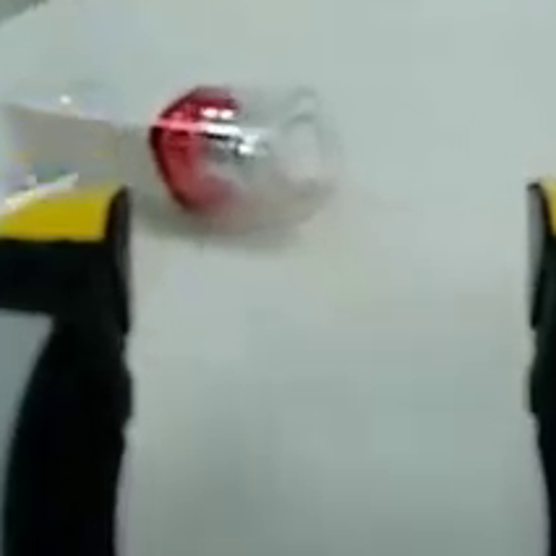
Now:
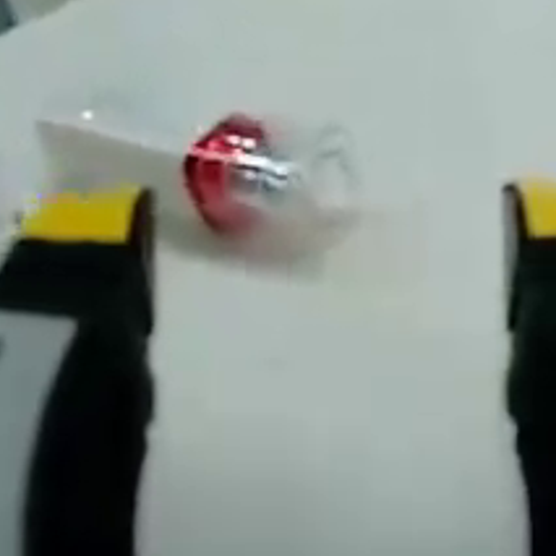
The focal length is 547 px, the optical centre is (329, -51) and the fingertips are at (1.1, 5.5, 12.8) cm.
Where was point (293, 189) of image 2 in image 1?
[264, 156]
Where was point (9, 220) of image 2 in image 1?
out of view
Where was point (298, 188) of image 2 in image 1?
[268, 155]
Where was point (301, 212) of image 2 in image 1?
[273, 182]
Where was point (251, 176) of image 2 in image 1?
[221, 144]
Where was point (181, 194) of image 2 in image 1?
[149, 169]
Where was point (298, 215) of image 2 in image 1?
[271, 185]
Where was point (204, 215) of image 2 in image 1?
[175, 191]
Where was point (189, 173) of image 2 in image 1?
[155, 145]
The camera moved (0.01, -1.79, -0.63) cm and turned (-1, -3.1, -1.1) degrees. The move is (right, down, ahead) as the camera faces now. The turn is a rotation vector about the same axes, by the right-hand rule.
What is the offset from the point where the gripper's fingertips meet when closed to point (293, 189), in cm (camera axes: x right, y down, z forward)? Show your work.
Same point in image 1: (264, 156)
Lens distortion: too large to triangulate
Estimated depth: about 16.4 cm
Right of the camera: about -1.2 cm
Down from the camera: about 7.7 cm
From the fingertips = (right, down, depth) - fingertips = (-1.2, 7.7, 16.4) - (1.1, 5.5, 12.8) = (-2.3, 2.2, 3.6) cm
Would closing now pinch that exact spot? no
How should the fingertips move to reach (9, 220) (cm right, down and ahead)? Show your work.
Same point in image 1: out of view, so can't triangulate
Estimated depth: about 16.2 cm
Right of the camera: about -12.1 cm
Down from the camera: about 10.2 cm
From the fingertips = (right, down, depth) - fingertips = (-12.1, 10.2, 16.2) - (1.1, 5.5, 12.8) = (-13.2, 4.7, 3.4) cm
Would closing now pinch that exact spot? no
